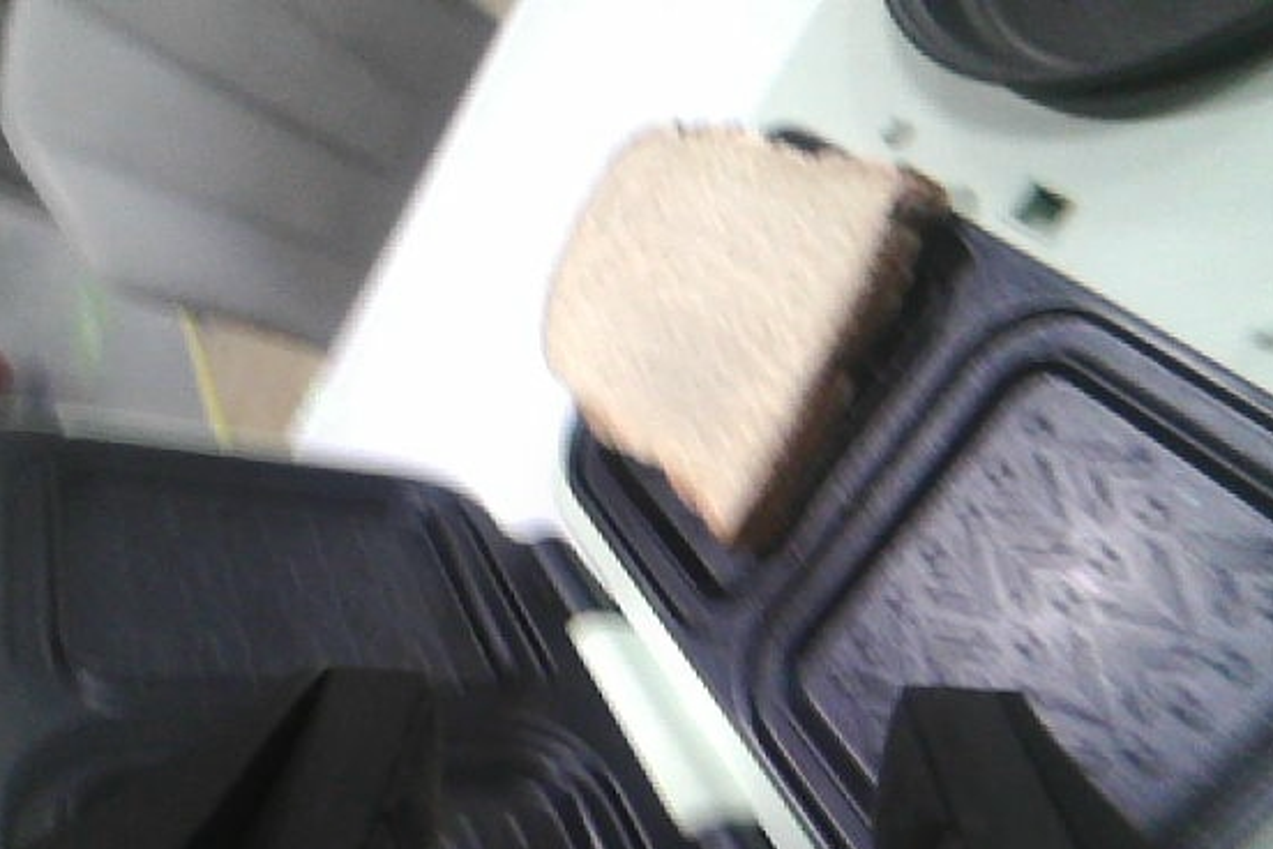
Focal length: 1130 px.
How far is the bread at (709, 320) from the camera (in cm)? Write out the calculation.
Actual size ~ 9.7 cm
Edge pixels: (638, 457), (799, 150)
Size in pixels = sqrt((799 - 638)**2 + (457 - 150)**2) = 347 px
Depth = focal length * actual size / size in pixels = 1130 * 9.7 / 347 = 31.6 cm
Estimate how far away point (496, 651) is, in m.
0.309
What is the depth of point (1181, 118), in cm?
24.5
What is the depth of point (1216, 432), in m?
0.225
